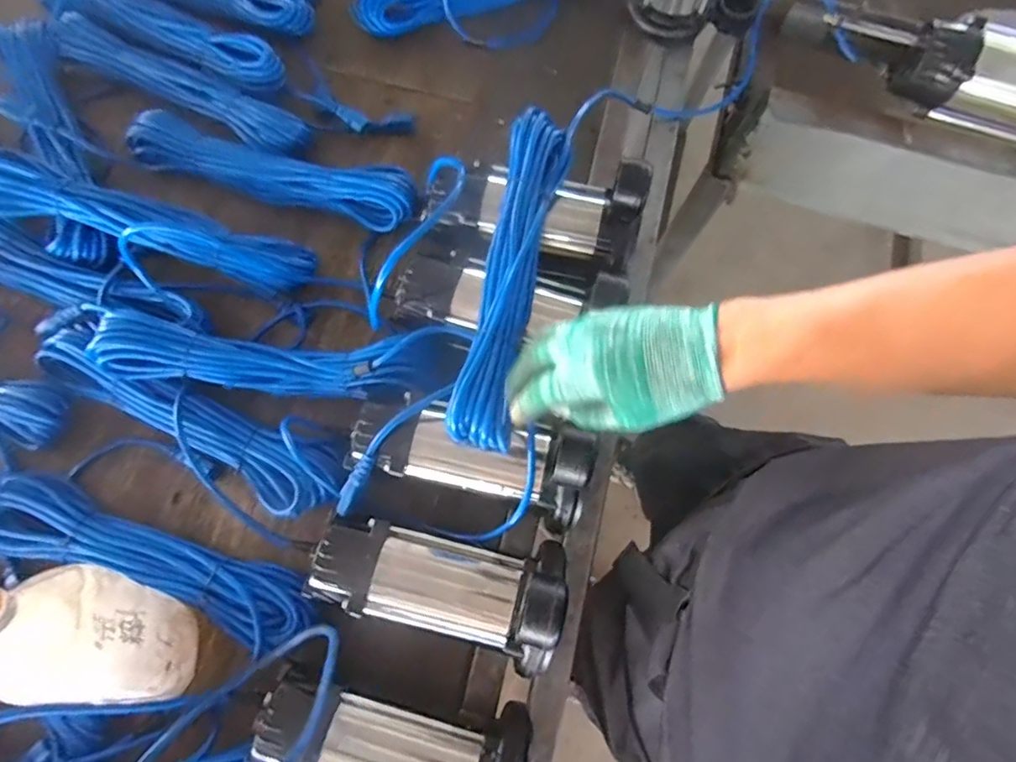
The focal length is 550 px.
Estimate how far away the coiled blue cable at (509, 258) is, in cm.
54.7
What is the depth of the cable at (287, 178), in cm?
67.5
